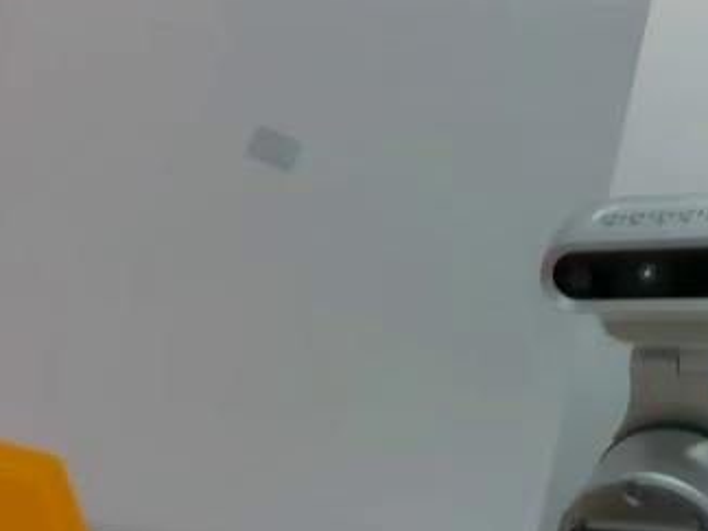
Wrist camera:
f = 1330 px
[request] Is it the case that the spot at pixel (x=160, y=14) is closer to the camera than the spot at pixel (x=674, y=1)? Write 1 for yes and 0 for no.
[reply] 1
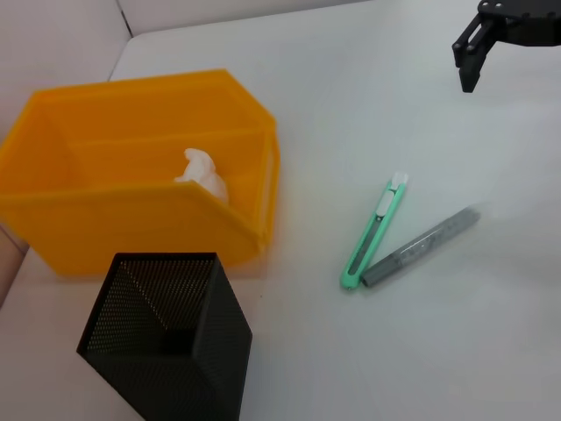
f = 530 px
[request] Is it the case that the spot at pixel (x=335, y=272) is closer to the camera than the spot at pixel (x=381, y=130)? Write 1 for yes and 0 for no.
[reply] 1
